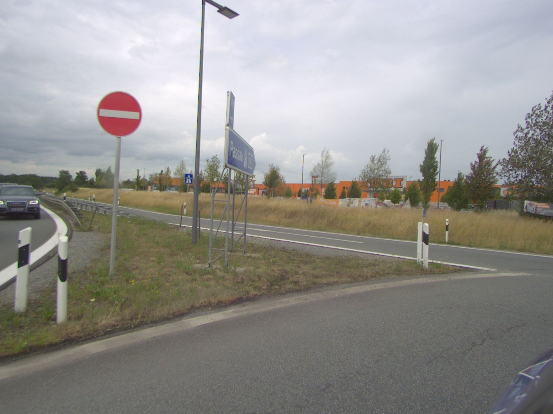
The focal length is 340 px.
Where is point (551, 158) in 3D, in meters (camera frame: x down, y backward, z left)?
(-3.34, -25.62, -19.42)

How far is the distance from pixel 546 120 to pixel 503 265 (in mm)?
24278

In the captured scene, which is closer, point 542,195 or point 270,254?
point 270,254

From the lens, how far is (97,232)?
11.9m

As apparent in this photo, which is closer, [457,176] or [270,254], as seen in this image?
[270,254]

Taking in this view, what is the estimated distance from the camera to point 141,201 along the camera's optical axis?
44238 millimetres

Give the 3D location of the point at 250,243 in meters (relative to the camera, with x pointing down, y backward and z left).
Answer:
(1.10, -10.62, 0.82)

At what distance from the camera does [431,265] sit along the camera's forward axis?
8223mm

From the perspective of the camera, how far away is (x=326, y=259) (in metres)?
8.77

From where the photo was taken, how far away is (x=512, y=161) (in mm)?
28219

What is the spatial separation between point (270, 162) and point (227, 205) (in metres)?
24.8

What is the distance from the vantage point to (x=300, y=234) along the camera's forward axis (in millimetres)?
14130

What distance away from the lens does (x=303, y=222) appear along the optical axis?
2259 centimetres

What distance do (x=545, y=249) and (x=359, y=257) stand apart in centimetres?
892

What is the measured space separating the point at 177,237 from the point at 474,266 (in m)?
8.04

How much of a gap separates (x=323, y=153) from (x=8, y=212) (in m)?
38.7

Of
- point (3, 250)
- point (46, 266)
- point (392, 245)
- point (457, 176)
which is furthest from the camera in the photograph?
point (457, 176)

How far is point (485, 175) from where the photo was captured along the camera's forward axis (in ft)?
109

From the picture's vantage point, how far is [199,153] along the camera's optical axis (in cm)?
991

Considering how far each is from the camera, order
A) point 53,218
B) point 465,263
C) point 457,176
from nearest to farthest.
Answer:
point 465,263, point 53,218, point 457,176

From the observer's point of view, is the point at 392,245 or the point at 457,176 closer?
the point at 392,245

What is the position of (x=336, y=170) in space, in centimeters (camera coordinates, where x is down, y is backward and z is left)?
(-493, -4799, -821)

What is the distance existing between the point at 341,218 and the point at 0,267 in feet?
63.7
